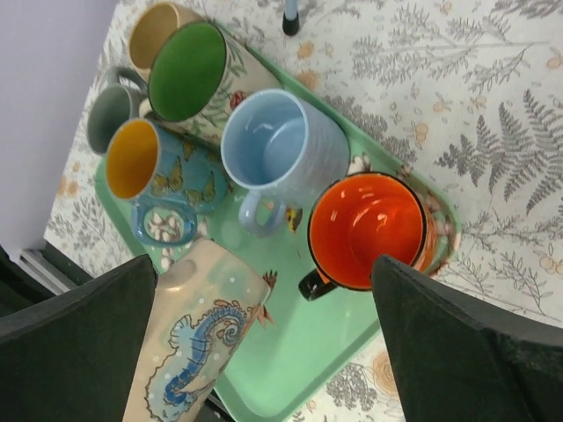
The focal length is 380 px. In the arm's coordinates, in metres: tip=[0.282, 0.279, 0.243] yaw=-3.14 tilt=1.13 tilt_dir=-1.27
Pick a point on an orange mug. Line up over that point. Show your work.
Orange mug: pixel (370, 219)
Where the gripper would land: (404, 271)
Gap right in the image ≈ -0.025 m
Gap up in the image ≈ 0.048 m
Image right, in the arm's axes = (cos(yaw), sin(yaw)) = (cos(-3.14), sin(-3.14)) = (-1.000, -0.002)
Image up, in the arm's axes = (-sin(yaw), cos(yaw)) = (0.002, -1.000)
Move = gap right × image right + gap up × image up = -0.025 × (-1.000, -0.002) + 0.048 × (0.002, -1.000) = (0.025, -0.048) m
Target = tip + move = (0.282, 0.279) + (0.025, -0.048) = (0.307, 0.231) m
Distance to move = √(0.025² + (-0.048)²) = 0.054 m
Lined up before moving (within 0.02 m)? 0.054 ≥ 0.02, so no
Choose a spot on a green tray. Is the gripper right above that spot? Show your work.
Green tray: pixel (292, 353)
Where the gripper would land: (404, 271)
Gap right in the image ≈ -0.116 m
Gap up in the image ≈ -0.082 m
Image right, in the arm's axes = (cos(yaw), sin(yaw)) = (cos(-3.14), sin(-3.14)) = (-1.000, -0.002)
Image up, in the arm's axes = (-sin(yaw), cos(yaw)) = (0.002, -1.000)
Move = gap right × image right + gap up × image up = -0.116 × (-1.000, -0.002) + (-0.082) × (0.002, -1.000) = (0.116, 0.082) m
Target = tip + move = (0.282, 0.279) + (0.116, 0.082) = (0.398, 0.361) m
Distance to move = √(0.116² + 0.082²) = 0.142 m
Lined up (within 0.02 m)? 0.142 ≥ 0.02, so no
